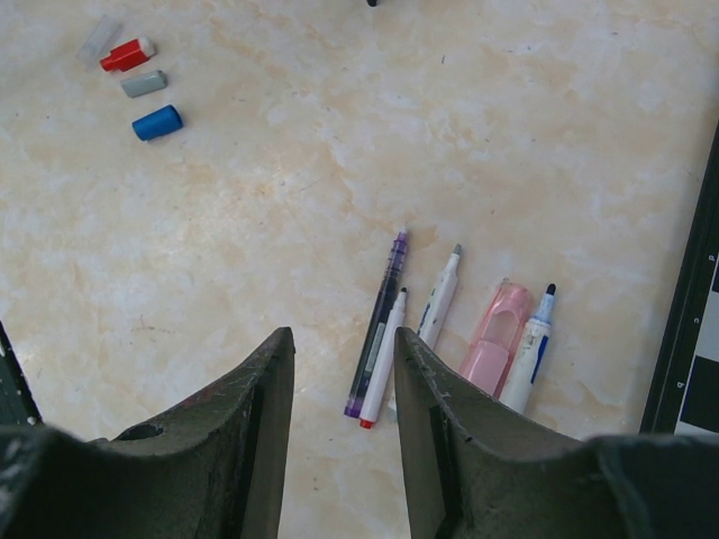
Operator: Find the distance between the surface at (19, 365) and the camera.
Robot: Close to 33.2 centimetres.
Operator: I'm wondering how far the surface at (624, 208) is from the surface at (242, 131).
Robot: Roughly 25.5 centimetres.
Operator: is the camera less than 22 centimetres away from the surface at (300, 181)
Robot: No
